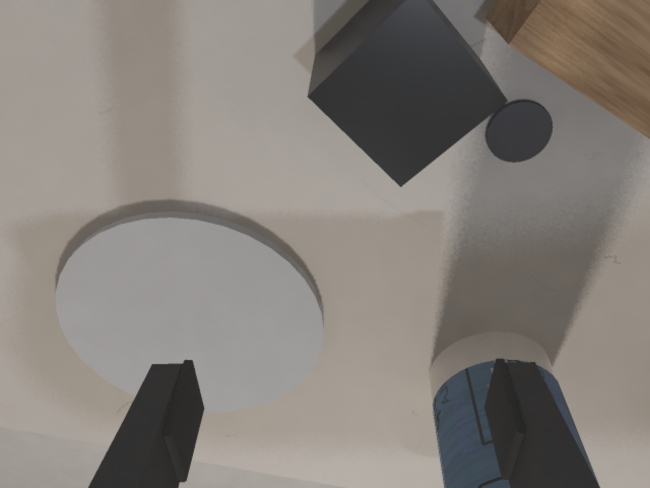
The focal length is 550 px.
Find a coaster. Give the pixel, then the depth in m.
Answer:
[191, 307], 0.207 m

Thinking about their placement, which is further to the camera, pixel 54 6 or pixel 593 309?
pixel 593 309

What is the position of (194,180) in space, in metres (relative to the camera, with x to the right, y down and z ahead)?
(-0.042, -0.021, 0.180)

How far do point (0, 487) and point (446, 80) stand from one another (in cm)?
213.8

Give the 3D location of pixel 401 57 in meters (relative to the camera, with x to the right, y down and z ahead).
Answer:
(0.017, -0.042, 0.122)

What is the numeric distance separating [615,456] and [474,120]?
213 millimetres

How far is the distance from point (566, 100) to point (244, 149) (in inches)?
3.90

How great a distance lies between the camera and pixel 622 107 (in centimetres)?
13.2

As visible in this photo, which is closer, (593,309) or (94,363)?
(593,309)

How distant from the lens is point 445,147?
0.439 ft

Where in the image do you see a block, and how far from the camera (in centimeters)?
(402, 84), 12.5 centimeters

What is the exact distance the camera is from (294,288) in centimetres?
20.0

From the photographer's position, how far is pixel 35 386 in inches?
9.51

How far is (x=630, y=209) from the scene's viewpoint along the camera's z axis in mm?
180

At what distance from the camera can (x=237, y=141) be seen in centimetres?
17.2

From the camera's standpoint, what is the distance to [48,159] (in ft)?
0.58

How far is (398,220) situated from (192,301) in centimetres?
8.2

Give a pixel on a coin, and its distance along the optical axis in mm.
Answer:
(519,130), 163 mm

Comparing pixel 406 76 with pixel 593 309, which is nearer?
pixel 406 76

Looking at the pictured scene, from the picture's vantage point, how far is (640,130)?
136mm
